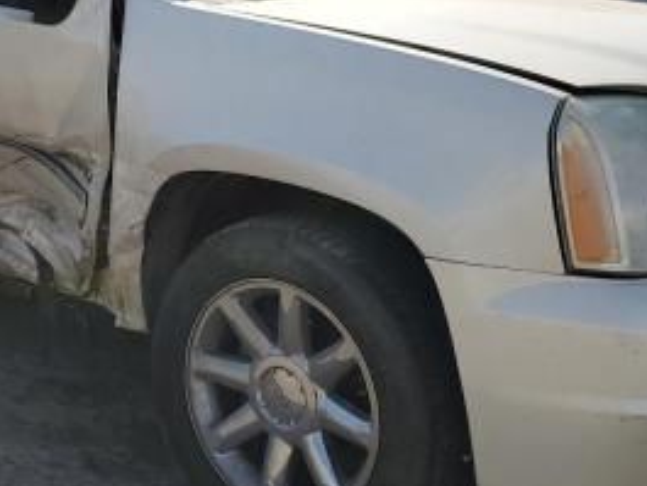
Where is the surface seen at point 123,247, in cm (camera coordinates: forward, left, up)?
(345, 54, -1)

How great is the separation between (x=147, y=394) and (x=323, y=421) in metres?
1.34

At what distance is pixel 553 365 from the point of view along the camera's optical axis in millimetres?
2713

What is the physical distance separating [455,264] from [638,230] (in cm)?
38

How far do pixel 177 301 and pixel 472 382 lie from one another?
0.83 metres

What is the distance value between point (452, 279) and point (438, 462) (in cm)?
44

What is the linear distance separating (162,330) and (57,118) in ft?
2.19

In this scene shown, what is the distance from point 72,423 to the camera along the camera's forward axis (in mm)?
4035

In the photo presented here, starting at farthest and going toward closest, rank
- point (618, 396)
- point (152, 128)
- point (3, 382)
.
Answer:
point (3, 382) → point (152, 128) → point (618, 396)

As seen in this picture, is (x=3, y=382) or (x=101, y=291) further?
(x=3, y=382)

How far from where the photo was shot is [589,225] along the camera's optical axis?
2704 mm

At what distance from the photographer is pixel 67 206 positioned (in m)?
3.55

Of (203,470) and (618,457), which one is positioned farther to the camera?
(203,470)

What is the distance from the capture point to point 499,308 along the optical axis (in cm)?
275

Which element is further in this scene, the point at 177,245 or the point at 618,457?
the point at 177,245

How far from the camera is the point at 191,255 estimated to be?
3.25 meters

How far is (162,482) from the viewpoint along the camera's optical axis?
3665mm

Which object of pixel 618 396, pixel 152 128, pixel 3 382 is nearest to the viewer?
pixel 618 396

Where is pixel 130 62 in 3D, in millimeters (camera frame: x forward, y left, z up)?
(3318, 505, 473)

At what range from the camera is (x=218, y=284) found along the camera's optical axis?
125 inches

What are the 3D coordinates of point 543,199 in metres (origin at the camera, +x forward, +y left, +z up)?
(2.71, -0.45, 0.09)

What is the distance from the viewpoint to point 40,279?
3.65 metres

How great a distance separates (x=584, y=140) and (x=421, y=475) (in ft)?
2.71
